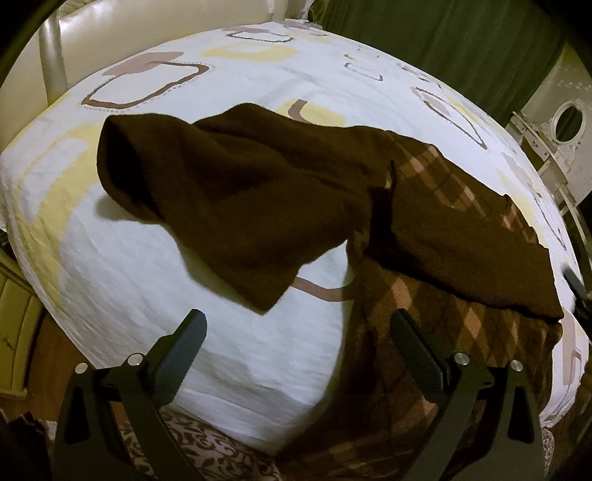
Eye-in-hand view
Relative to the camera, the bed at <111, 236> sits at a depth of 4.7 inches.
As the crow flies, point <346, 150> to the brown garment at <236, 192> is 4.4 inches.
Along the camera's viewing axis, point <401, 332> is 3.7 inches out.
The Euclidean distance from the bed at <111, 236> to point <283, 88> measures 11.9 inches.
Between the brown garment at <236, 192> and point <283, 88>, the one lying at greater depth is point <283, 88>.
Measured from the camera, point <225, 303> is 4.8 inches away.
